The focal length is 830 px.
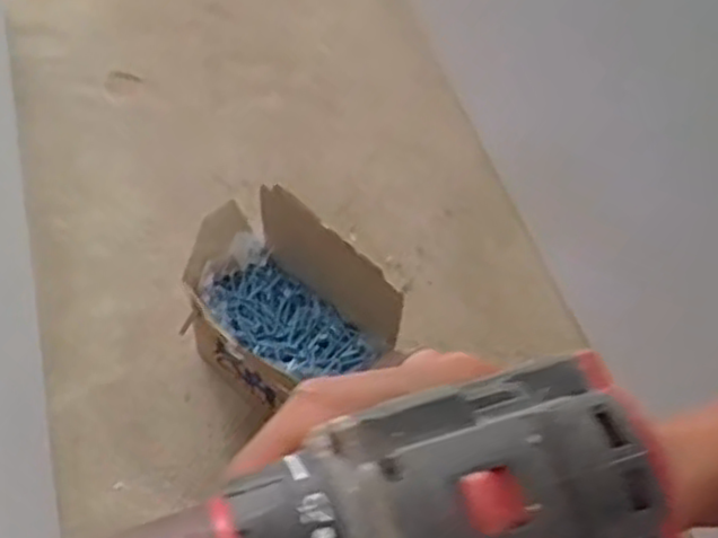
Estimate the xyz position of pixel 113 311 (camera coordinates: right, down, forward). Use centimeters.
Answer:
(-25.9, 4.6, 86.4)

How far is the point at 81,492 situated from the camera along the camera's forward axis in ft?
2.42

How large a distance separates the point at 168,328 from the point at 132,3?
0.60 meters

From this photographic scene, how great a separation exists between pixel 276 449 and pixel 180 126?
33.65 inches

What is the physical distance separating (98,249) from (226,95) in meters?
0.28

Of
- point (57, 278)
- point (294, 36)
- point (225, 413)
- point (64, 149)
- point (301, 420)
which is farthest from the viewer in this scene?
point (294, 36)

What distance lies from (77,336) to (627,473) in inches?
29.32

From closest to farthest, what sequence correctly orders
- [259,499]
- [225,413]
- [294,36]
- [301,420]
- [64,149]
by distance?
[259,499]
[301,420]
[225,413]
[64,149]
[294,36]

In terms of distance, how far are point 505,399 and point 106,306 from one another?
740 mm

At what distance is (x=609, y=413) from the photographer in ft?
0.62

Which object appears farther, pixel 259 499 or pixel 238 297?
pixel 238 297

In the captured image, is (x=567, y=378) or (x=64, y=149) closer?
(x=567, y=378)

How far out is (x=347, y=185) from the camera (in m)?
0.96

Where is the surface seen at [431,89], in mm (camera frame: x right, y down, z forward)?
(101, -252, 1180)

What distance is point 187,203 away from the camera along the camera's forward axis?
3.135 ft

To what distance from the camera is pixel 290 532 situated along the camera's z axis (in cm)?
17.2

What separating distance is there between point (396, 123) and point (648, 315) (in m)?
0.43

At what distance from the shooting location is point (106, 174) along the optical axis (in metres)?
0.97

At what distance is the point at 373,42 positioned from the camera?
3.920 feet

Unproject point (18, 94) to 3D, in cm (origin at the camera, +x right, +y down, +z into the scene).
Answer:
(-44.3, -22.8, 104.8)

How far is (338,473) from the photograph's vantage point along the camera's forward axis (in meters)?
0.18

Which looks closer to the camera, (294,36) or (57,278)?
(57,278)

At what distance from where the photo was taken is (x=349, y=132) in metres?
1.13
